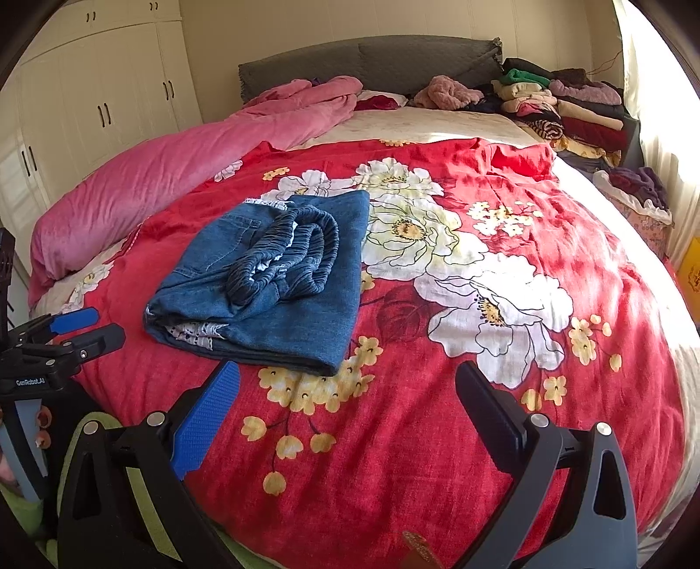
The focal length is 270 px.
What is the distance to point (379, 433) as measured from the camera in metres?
0.14

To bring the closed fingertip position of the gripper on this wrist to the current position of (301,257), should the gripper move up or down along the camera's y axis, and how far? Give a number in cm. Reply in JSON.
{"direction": "up", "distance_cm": 6.4}

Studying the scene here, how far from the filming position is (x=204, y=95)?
2.03 m

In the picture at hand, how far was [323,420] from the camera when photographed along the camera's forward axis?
16.1cm

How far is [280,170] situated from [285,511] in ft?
1.57

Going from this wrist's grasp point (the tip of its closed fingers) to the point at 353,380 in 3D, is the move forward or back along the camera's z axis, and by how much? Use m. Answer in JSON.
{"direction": "forward", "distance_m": 0.050}

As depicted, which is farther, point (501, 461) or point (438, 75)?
point (438, 75)

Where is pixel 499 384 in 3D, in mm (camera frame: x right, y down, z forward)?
(105, 66, 155)

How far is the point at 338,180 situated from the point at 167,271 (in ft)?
0.99

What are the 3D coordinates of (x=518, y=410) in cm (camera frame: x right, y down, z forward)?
(5.6, 4.0, 6.7)

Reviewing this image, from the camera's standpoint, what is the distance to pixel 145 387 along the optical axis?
18.5cm

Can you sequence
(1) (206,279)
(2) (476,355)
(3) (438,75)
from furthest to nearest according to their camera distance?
(3) (438,75)
(1) (206,279)
(2) (476,355)

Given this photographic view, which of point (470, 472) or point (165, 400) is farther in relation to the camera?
point (165, 400)

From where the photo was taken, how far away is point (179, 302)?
178 millimetres

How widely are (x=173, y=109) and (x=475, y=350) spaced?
3.09m

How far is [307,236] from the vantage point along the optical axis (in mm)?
241

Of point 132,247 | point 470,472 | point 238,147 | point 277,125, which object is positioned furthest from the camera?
point 277,125

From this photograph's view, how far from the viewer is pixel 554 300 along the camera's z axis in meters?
0.19

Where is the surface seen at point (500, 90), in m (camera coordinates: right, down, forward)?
(1.017, -1.315, 1.201)

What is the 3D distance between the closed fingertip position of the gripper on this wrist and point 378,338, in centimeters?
7.2

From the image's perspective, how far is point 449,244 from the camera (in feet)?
0.90

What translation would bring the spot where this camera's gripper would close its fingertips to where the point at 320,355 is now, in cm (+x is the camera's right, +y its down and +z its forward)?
(-1.9, 0.7, 3.9)

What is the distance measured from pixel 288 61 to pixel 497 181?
2201 millimetres

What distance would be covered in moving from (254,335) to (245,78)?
2.56 m

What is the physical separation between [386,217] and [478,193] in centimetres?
17.7

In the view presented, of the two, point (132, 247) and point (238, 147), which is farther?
point (238, 147)

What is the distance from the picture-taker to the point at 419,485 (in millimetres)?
121
